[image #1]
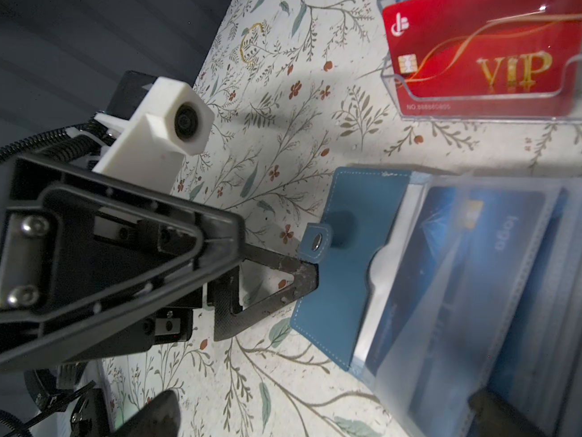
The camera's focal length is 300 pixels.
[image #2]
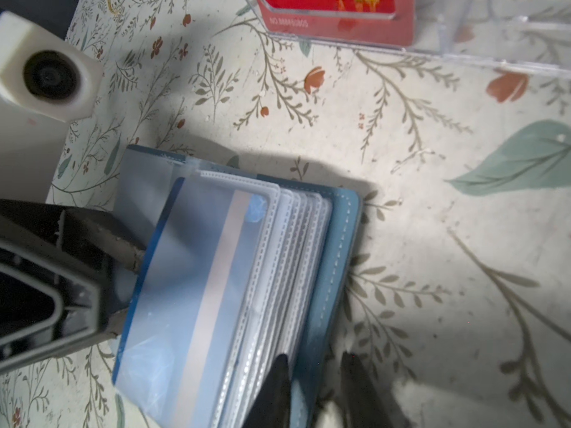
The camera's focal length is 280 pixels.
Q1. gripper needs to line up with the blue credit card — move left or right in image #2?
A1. left

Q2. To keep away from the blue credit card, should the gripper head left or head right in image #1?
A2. left

